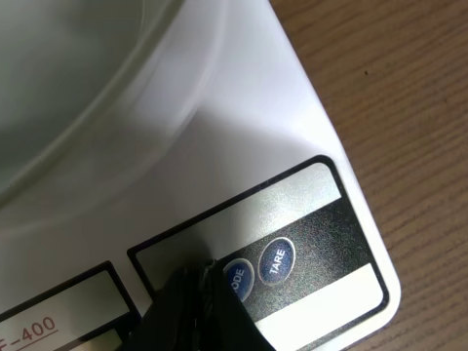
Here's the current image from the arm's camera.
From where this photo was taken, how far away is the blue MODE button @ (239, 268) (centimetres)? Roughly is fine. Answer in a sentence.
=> The range from the camera to the blue MODE button @ (239, 268) is 10 cm.
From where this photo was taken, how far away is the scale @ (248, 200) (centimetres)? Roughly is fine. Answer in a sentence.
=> The range from the camera to the scale @ (248, 200) is 10 cm.
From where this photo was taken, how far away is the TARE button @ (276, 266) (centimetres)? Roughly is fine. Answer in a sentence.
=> The range from the camera to the TARE button @ (276, 266) is 10 cm.
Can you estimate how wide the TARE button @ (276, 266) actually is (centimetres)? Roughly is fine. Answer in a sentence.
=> The width across the TARE button @ (276, 266) works out to 1 cm.
